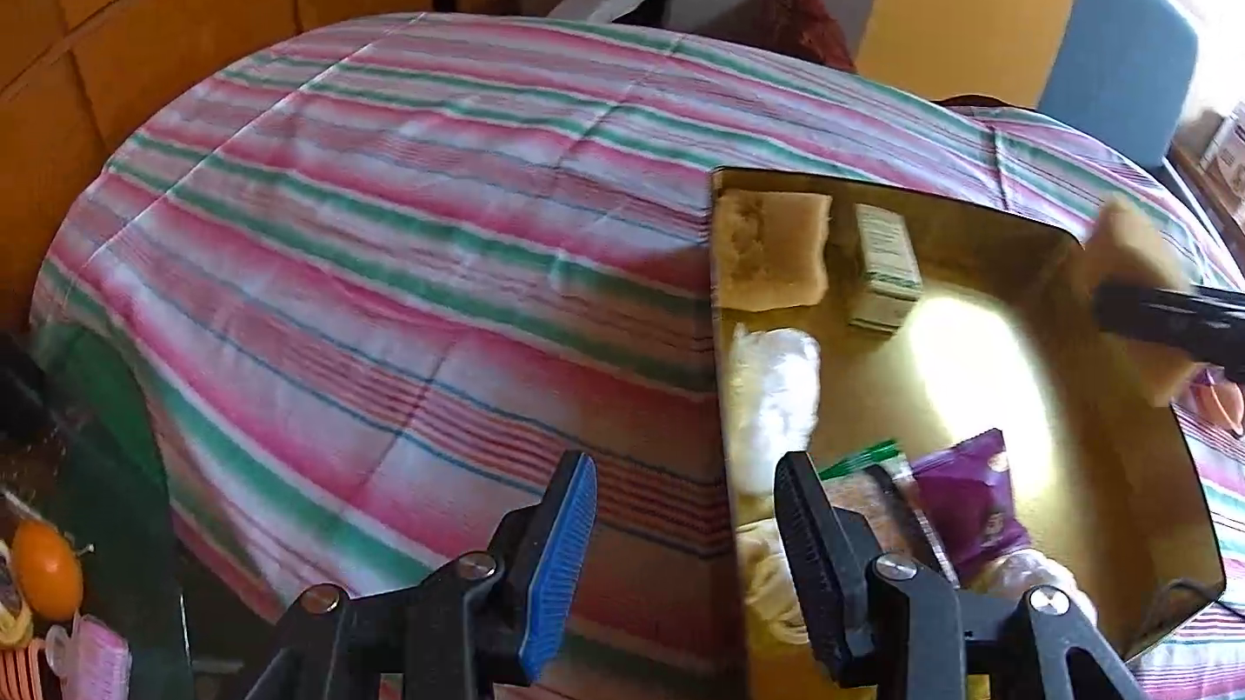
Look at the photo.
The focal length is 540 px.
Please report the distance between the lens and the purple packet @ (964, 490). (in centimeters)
18.8 cm
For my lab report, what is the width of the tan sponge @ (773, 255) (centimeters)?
5.7 cm
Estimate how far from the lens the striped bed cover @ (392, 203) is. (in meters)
0.306 m
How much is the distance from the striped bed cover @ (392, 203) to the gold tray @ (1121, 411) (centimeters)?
48.9 cm
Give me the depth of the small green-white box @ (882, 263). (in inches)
10.4 in
